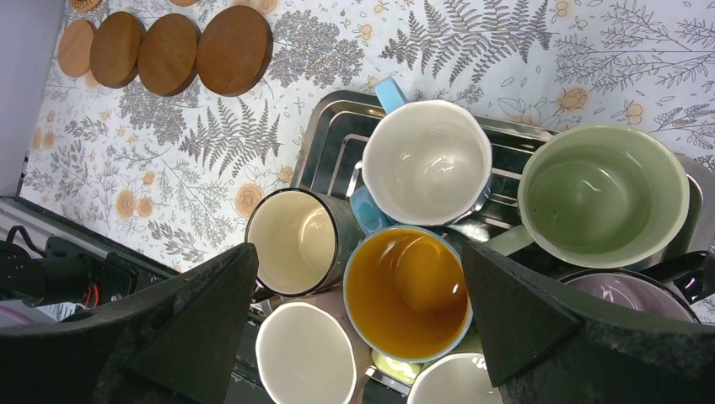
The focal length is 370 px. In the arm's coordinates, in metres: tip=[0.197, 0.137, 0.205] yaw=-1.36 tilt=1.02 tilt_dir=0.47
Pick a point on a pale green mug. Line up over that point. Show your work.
Pale green mug: at (602, 197)
Going straight down, the gripper lands at: (447, 243)
Gap right in the picture ≈ 0.123 m
Gap up in the picture ≈ 0.036 m
Picture right, in the arm's axes = (cos(yaw), sin(yaw)) = (cos(-1.36), sin(-1.36)) = (0.209, -0.978)
Picture up, in the arm's axes = (-sin(yaw), cos(yaw)) = (0.978, 0.209)
Move = gap right × picture right + gap up × picture up = 0.123 × (0.209, -0.978) + 0.036 × (0.978, 0.209) = (0.061, -0.113) m
Target = tip + move = (0.197, 0.137) + (0.061, -0.113) = (0.258, 0.024) m
Distance to move = √(0.061² + (-0.113)²) = 0.128 m
Lined up before moving (within 0.02 m)? 0.128 ≥ 0.02, so no
